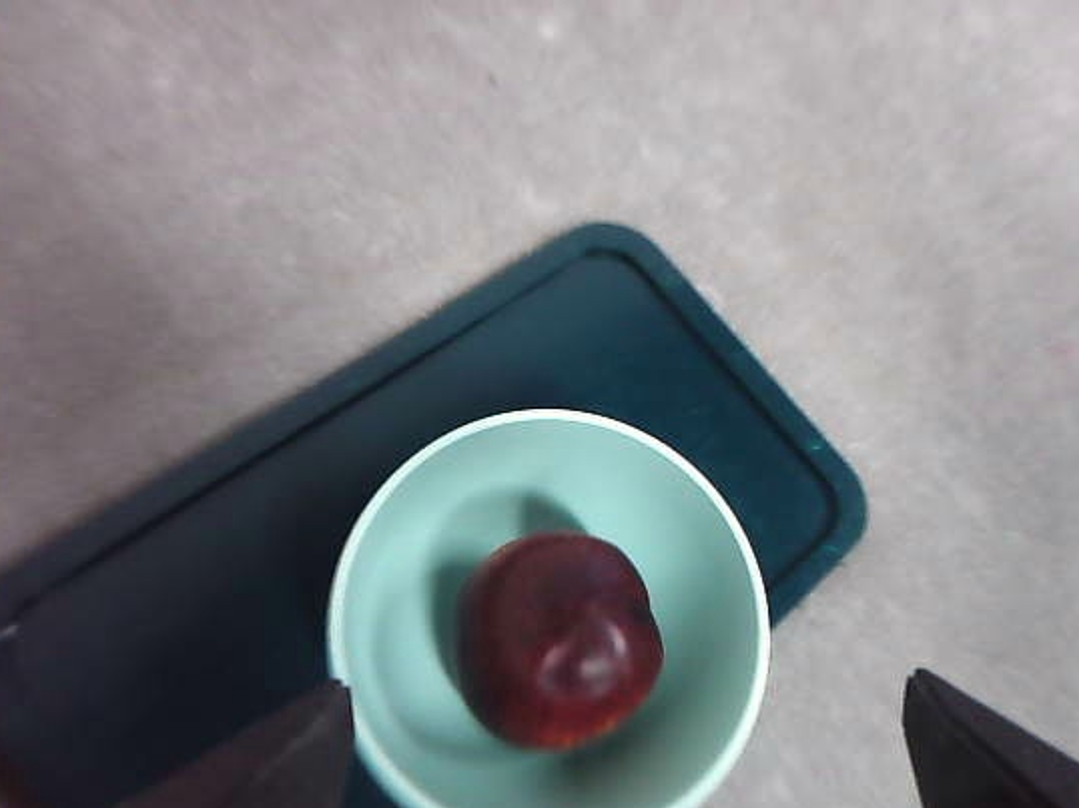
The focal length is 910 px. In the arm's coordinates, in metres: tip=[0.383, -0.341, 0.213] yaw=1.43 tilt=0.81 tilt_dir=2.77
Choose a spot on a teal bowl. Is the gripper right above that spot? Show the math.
Teal bowl: pixel (404, 546)
Going straight down, the gripper lands at: (515, 803)
Gap right in the picture ≈ -0.039 m
Gap up in the picture ≈ 0.072 m
Picture right, in the arm's axes = (cos(yaw), sin(yaw)) = (cos(1.43), sin(1.43)) = (0.140, 0.990)
Picture up, in the arm's axes = (-sin(yaw), cos(yaw)) = (-0.990, 0.140)
Move = gap right · picture right + gap up · picture up = -0.039 · (0.140, 0.990) + 0.072 · (-0.990, 0.140) = (-0.077, -0.029) m
Goal = tip + move = (0.383, -0.341) + (-0.077, -0.029) = (0.306, -0.370) m
Length of the move = √((-0.077)² + (-0.029)²) = 0.082 m
Lined up (within 0.02 m)? 0.082 ≥ 0.02, so no
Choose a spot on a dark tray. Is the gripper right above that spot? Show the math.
Dark tray: pixel (167, 592)
Going straight down, the gripper lands at: (515, 803)
Gap right in the picture ≈ -0.107 m
Gap up in the picture ≈ 0.061 m
Picture right, in the arm's axes = (cos(yaw), sin(yaw)) = (cos(1.43), sin(1.43)) = (0.140, 0.990)
Picture up, in the arm's axes = (-sin(yaw), cos(yaw)) = (-0.990, 0.140)
Move = gap right · picture right + gap up · picture up = -0.107 · (0.140, 0.990) + 0.061 · (-0.990, 0.140) = (-0.075, -0.097) m
Goal = tip + move = (0.383, -0.341) + (-0.075, -0.097) = (0.308, -0.438) m
Length of the move = √((-0.075)² + (-0.097)²) = 0.123 m
Lined up (within 0.02 m)? 0.123 ≥ 0.02, so no
